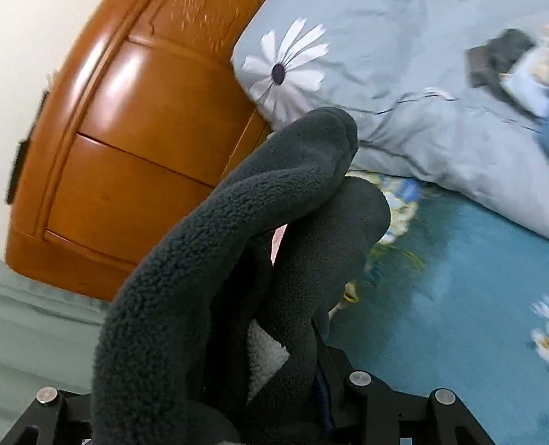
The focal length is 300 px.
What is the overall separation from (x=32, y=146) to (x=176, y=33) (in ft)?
1.440

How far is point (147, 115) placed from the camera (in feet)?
2.020

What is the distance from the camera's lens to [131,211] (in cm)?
66.7

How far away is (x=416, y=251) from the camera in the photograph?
449 millimetres

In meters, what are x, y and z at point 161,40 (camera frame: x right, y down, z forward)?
(-0.255, -0.444, 0.568)

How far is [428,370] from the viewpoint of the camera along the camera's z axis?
0.353 metres

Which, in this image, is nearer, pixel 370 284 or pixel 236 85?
pixel 370 284

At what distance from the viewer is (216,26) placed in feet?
2.013

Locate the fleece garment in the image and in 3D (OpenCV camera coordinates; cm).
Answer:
(196, 301), at (-1.8, 1.8, 6.4)

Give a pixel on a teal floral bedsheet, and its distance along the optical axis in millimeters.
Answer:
[461,301], 359 millimeters

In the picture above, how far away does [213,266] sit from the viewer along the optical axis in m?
0.067

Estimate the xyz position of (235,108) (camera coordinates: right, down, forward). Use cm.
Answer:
(-9.5, -29.6, 71.7)

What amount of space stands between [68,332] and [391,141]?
1.015 m

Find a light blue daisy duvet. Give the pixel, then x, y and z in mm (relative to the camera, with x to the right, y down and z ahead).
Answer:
[413,61], at (250, -287, 422)

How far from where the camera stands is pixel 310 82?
0.480 m

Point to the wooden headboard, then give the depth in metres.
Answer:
[128, 133], 0.606 metres

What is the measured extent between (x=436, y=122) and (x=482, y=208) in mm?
149

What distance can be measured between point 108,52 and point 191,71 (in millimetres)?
212

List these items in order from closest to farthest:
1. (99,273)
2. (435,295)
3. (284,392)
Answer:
(284,392) → (435,295) → (99,273)

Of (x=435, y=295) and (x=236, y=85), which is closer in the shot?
(x=435, y=295)

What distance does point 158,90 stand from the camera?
1.995ft
